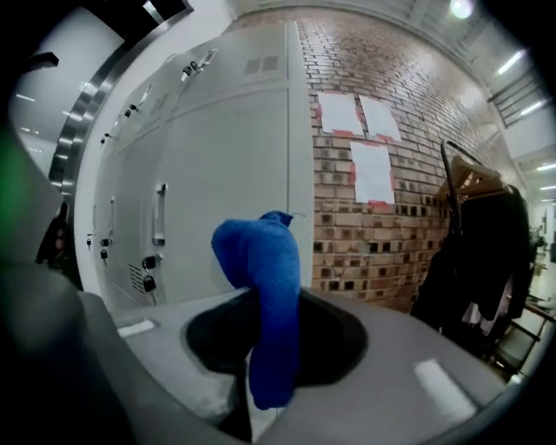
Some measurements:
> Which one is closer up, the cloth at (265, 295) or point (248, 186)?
the cloth at (265, 295)
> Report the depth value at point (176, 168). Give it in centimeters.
18.2 centimeters
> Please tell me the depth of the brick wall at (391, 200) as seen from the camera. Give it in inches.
20.1 inches
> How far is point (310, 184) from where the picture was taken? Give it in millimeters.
152 millimeters
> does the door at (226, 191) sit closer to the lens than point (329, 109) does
yes
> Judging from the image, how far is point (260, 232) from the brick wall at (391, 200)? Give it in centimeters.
69.5 centimeters
